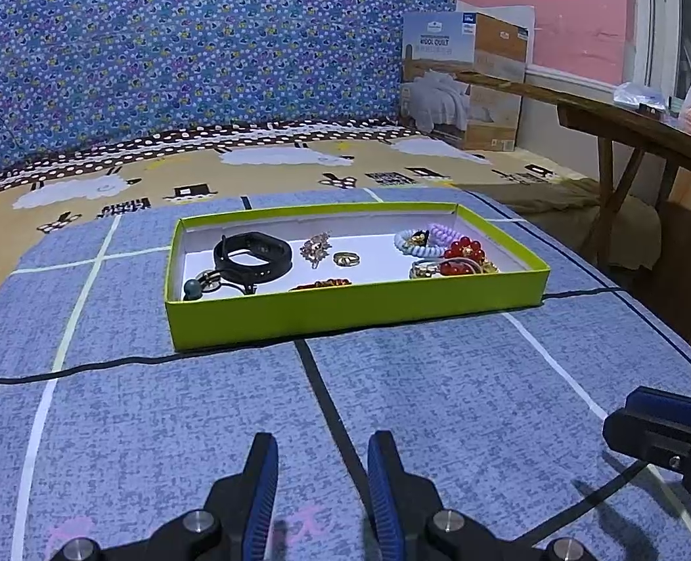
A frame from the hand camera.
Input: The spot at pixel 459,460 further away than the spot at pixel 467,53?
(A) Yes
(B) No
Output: B
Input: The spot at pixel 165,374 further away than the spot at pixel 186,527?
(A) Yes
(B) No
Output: A
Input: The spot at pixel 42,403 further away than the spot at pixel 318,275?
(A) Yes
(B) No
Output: B
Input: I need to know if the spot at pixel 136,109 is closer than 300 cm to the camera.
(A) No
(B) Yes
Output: B
